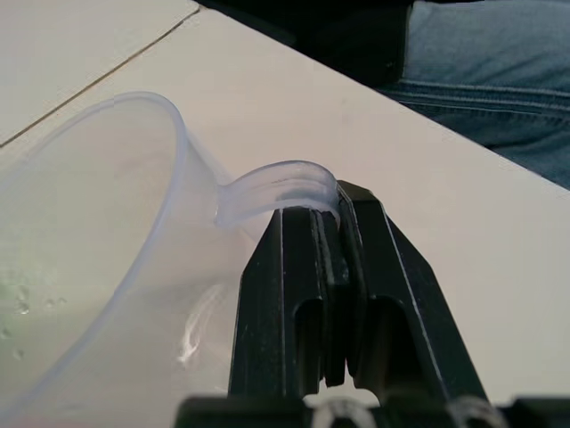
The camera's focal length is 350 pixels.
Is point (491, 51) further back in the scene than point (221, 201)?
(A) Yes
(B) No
A
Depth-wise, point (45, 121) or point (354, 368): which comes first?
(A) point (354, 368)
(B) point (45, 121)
A
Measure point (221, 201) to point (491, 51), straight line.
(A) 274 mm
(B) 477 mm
B
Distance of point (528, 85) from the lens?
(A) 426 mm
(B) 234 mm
A
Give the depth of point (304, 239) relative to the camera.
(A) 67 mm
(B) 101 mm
A
